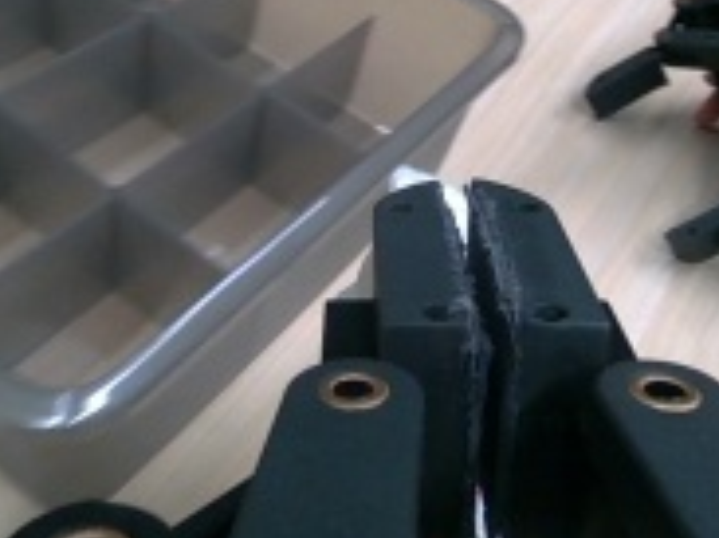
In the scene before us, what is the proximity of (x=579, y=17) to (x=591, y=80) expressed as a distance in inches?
3.52

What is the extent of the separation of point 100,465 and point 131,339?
0.068 metres

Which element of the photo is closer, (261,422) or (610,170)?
(261,422)

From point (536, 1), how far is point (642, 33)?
6.6 cm

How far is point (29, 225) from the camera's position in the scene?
310 mm

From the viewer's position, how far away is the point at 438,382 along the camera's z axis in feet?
0.262

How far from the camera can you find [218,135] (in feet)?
0.980

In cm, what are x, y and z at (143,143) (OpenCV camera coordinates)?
(-8.8, -5.2, 34.9)

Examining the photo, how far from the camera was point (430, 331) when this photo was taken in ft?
0.256

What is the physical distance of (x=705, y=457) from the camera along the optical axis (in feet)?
0.204

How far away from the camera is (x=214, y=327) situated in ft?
0.683

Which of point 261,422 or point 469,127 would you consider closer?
point 261,422

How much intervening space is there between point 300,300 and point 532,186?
144 mm

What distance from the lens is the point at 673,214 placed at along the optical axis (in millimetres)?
394

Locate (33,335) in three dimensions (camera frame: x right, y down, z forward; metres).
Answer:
(-0.103, 0.021, 0.274)

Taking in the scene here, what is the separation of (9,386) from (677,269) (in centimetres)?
28.4

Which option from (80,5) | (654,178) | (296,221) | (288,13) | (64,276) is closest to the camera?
(296,221)

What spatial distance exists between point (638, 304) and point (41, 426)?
0.250 m

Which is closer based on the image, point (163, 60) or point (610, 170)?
point (163, 60)

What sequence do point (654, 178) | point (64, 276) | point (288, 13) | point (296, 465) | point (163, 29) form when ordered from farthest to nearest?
1. point (654, 178)
2. point (288, 13)
3. point (163, 29)
4. point (64, 276)
5. point (296, 465)

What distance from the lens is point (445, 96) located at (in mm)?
281

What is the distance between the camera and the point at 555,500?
0.082 meters

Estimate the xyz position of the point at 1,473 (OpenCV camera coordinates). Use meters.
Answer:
(-0.102, 0.058, 0.250)
